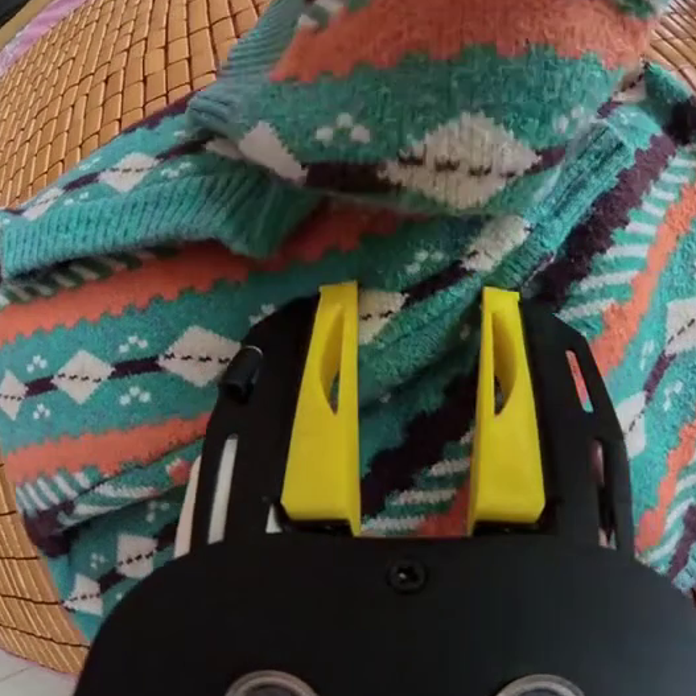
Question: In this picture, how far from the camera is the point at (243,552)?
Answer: 5.8 cm.

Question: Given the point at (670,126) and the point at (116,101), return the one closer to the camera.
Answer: The point at (670,126).

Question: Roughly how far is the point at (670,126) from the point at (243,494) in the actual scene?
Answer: 31.7 cm.

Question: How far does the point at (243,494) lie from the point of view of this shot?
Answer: 7.2 cm.

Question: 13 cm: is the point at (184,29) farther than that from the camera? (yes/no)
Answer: Yes.

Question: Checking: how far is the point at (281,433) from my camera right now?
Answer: 8.1 cm.

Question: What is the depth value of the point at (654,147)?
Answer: 15.8 cm.

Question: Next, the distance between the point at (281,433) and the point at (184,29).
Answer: 44.4 cm.

